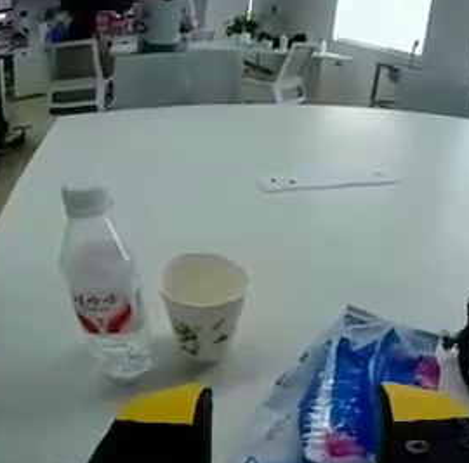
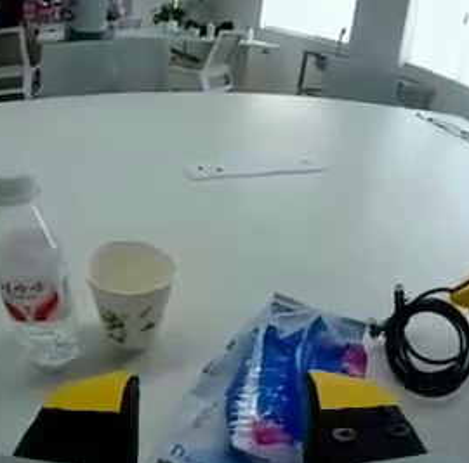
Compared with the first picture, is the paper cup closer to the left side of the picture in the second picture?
yes
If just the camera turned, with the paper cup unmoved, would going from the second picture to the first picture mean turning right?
no
